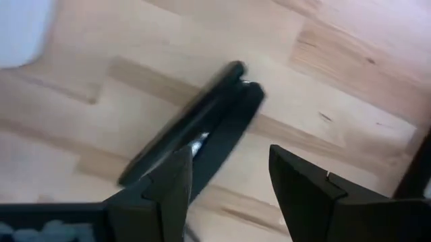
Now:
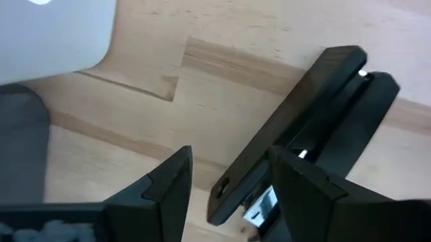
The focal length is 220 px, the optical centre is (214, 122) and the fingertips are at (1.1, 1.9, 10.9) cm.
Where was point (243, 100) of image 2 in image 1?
[150, 108]
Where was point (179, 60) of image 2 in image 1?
[104, 72]
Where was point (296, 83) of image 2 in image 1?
[192, 97]
